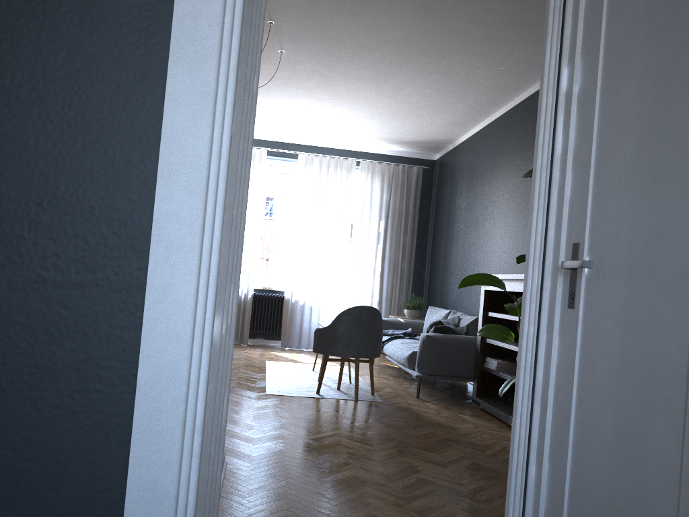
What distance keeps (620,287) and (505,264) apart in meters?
4.38

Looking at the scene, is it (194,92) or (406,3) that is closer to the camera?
(194,92)

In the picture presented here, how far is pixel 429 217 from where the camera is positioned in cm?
892

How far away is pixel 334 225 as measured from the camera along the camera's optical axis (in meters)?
8.54

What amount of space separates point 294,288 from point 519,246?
367 cm

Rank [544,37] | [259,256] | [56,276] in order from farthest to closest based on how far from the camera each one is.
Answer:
[259,256], [544,37], [56,276]

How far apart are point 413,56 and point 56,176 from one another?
4.68 m

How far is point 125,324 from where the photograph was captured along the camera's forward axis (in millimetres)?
956

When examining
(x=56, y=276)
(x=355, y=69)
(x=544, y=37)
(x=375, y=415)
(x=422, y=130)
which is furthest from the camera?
(x=422, y=130)

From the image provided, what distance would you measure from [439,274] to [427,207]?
3.98 ft

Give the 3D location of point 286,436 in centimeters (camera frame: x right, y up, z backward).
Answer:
(-36, -105, -372)

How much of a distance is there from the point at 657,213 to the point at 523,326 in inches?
25.6

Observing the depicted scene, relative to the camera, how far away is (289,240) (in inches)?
334

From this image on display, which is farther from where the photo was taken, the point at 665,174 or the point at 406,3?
the point at 406,3

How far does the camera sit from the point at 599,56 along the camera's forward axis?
6.11 ft

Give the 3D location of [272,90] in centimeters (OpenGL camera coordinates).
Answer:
(-78, 193, -648)

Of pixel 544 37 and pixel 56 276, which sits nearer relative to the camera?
pixel 56 276

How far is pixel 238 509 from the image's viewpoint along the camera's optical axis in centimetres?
249

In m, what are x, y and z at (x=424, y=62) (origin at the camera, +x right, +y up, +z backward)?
(0.71, 1.82, -5.31)

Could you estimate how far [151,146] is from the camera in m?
0.96

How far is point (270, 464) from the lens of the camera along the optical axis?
10.3 feet

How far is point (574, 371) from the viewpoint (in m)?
1.83

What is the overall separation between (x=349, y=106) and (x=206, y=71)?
19.9 feet
